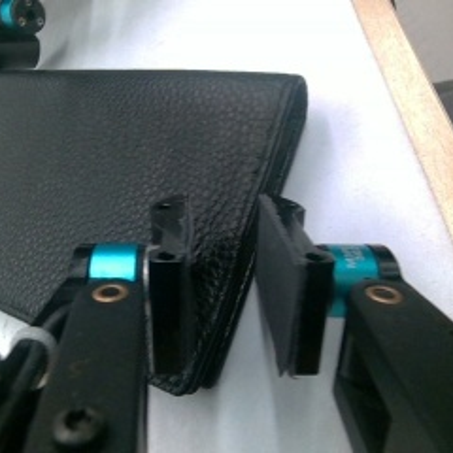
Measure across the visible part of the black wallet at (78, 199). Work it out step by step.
Actual span: about 8.8 cm
Edges: (21, 317), (140, 73)
Apparent span = sqrt((140 - 21)^2 + (317 - 73)^2) = 271 px
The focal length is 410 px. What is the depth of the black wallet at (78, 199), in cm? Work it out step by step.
Depth = focal length * actual span / apparent span = 410 * 8.8 / 271 = 13.3 cm
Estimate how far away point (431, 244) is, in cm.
10.1
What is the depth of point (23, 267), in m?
0.130
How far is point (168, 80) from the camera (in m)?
0.134
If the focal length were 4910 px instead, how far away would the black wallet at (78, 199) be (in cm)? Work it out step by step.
Depth = focal length * actual span / apparent span = 4910 * 8.8 / 271 = 159.4 cm
